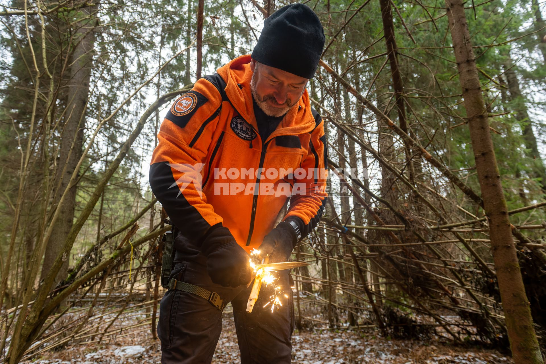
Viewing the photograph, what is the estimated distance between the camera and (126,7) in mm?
4242

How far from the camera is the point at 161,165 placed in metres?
1.56

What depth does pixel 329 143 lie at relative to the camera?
4371mm

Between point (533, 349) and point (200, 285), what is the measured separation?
2.45m

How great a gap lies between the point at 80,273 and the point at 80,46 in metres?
6.42

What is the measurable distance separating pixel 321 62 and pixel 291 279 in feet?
8.49

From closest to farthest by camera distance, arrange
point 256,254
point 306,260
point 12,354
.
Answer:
1. point 256,254
2. point 12,354
3. point 306,260

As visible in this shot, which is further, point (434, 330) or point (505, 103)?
point (505, 103)

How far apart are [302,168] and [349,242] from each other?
2.99 metres

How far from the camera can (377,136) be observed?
4191mm

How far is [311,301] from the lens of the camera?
612 cm

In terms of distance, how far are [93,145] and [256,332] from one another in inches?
298

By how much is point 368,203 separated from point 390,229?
73 cm

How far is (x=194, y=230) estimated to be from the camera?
1.53m

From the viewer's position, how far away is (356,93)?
3.46 m

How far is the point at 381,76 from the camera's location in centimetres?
595

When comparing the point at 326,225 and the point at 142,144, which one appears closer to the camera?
the point at 326,225

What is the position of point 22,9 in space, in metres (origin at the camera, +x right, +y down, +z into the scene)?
(-3.22, -2.22, 3.69)

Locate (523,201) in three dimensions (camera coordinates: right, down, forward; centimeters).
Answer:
(630, 48, 721)

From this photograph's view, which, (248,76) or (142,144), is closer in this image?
(248,76)

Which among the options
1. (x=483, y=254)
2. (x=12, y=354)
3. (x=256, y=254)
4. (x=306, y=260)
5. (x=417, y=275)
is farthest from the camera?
(x=306, y=260)

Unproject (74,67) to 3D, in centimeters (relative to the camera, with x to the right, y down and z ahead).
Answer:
(-514, -296, 741)

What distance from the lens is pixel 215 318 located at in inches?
64.7
